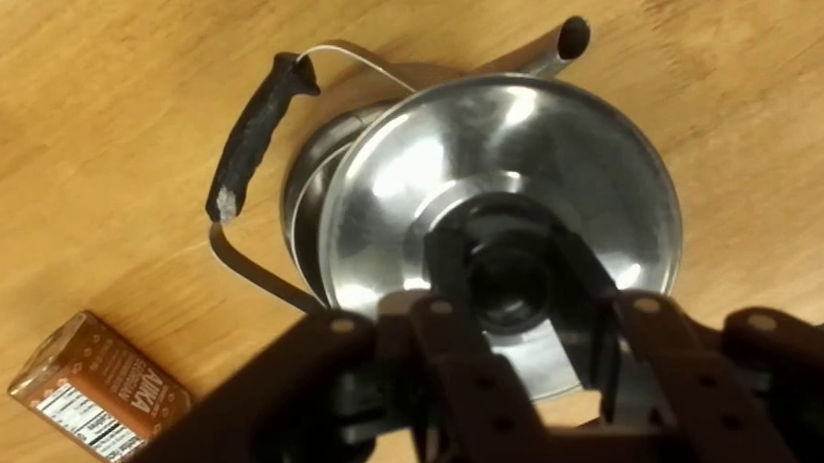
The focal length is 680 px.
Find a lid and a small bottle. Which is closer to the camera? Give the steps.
Lid: at (502, 132), depth ≈ 16.8 cm
Small bottle: at (88, 383), depth ≈ 34.6 cm
Depths: 16.8 < 34.6
Closer: lid
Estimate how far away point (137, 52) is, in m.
0.31
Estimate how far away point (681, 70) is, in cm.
30.9
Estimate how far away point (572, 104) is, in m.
0.17
